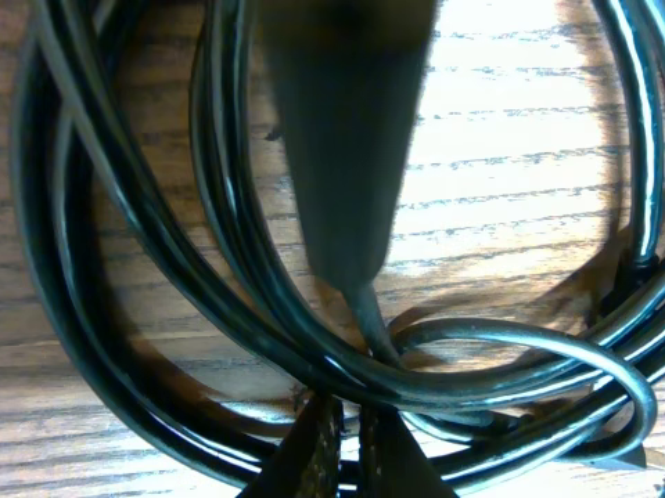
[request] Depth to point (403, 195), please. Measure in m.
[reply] 0.079 m.
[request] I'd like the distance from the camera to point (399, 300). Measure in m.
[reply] 0.089 m.
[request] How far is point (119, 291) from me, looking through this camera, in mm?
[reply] 75 mm.
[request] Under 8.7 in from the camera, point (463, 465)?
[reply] Yes.
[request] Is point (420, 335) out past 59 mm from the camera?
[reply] Yes.
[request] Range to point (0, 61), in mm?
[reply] 59 mm.
